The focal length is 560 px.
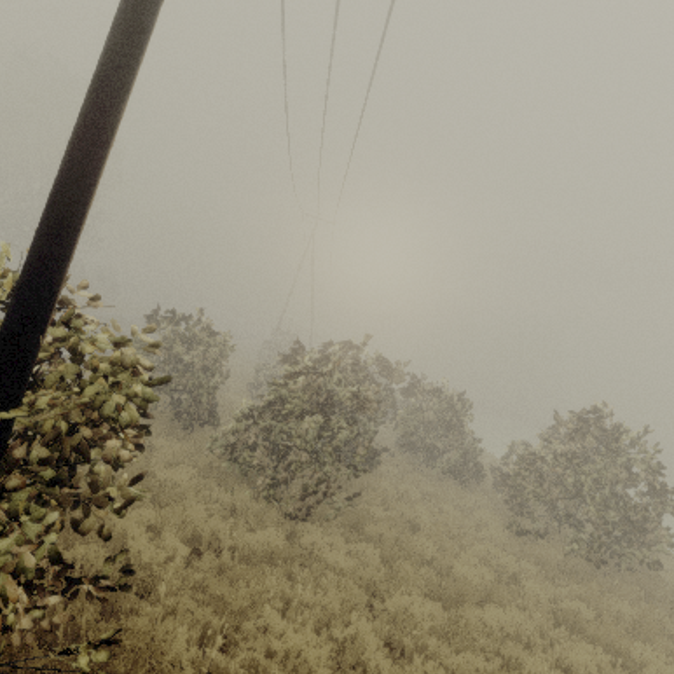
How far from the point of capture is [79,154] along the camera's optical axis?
3430 mm

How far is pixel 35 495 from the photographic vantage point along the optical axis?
15.5ft

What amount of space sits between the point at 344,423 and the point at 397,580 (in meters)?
3.07

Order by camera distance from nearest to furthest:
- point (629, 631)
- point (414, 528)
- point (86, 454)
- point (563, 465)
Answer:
point (86, 454) < point (629, 631) < point (414, 528) < point (563, 465)

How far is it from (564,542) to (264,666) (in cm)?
1134

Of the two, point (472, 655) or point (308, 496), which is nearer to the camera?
point (472, 655)

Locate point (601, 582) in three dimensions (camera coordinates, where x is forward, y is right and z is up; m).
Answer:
(12.57, 5.57, -5.15)

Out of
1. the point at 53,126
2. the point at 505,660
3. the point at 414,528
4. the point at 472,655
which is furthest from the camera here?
the point at 53,126

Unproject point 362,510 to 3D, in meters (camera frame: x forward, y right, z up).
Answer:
(11.02, 0.45, -3.29)

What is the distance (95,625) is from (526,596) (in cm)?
742

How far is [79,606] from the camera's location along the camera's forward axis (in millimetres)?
5754

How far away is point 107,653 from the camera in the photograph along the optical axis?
4.89 meters

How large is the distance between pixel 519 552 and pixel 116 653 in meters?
9.63

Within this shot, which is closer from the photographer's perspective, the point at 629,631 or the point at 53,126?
the point at 629,631

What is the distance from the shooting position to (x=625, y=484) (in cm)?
1336

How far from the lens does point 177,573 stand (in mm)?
7083

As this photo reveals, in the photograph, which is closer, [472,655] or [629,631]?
[472,655]

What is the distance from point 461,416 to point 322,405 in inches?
315

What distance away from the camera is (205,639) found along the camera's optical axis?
5.97 meters

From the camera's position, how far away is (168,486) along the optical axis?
10059 millimetres
